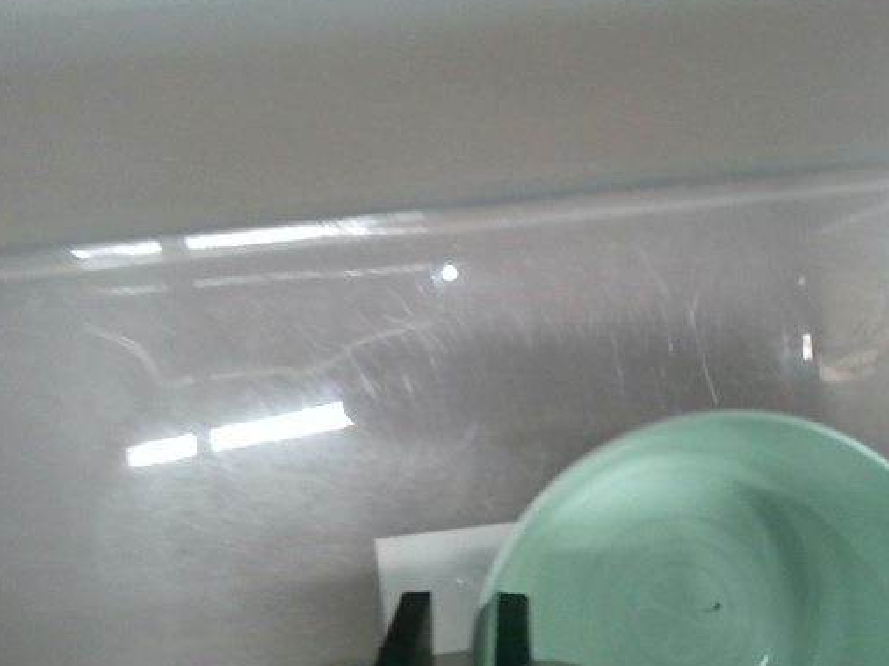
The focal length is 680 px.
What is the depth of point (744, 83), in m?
0.143
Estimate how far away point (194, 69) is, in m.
0.114
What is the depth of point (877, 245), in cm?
20.4
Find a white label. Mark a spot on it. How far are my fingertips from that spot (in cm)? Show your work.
Where the fingertips would meet: pixel (461, 660), depth ≈ 16.4 cm
White label: pixel (438, 563), depth ≈ 19.7 cm
Ahead = object depth - fingertip depth = 19.7 - 16.4 = 3.3 cm
Right of the fingertips ≈ -0.9 cm
Down from the fingertips ≈ -1.6 cm
Distance = √(ahead² + right² + down²) = √(3.3² + (-0.9)² + (-1.6)²) = 3.8 cm
